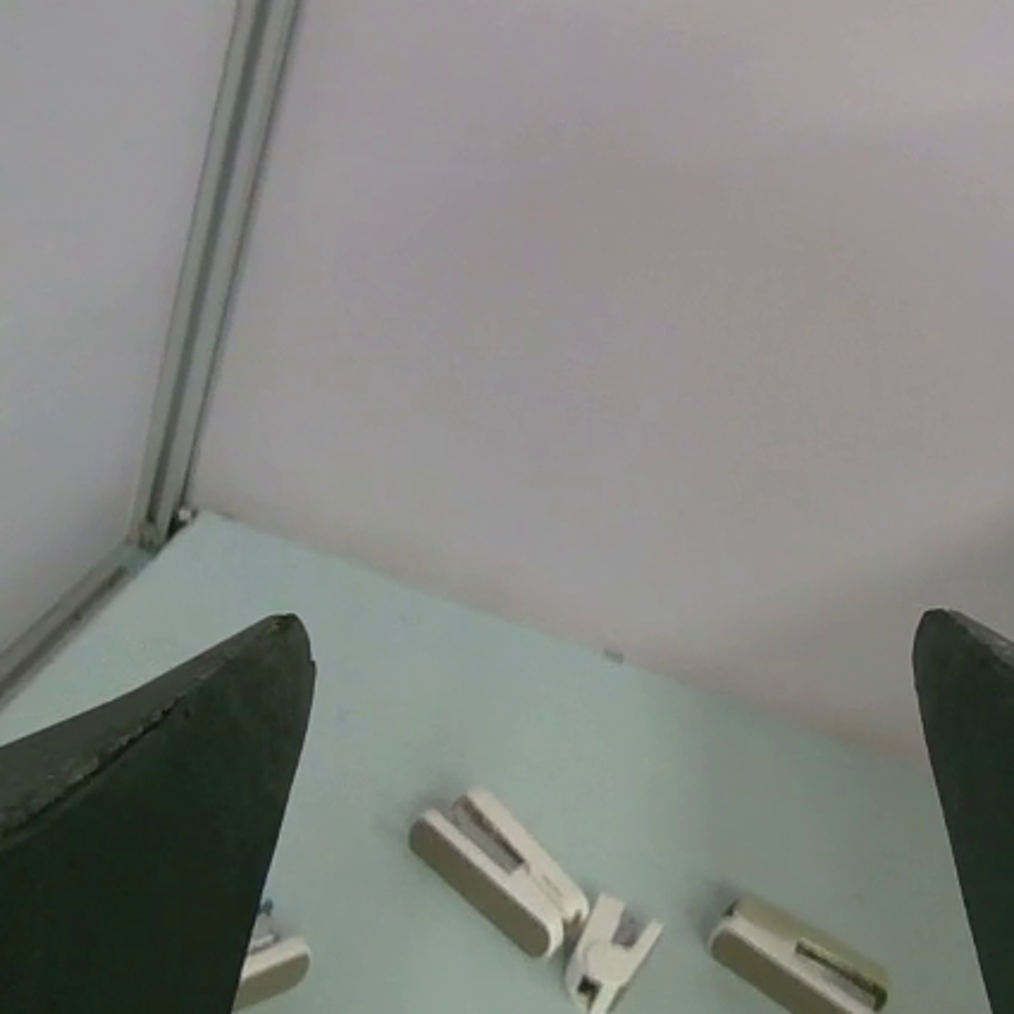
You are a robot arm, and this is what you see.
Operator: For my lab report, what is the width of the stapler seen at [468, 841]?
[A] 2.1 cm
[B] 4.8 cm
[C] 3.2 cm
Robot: B
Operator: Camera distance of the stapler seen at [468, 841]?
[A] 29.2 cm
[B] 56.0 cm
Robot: B
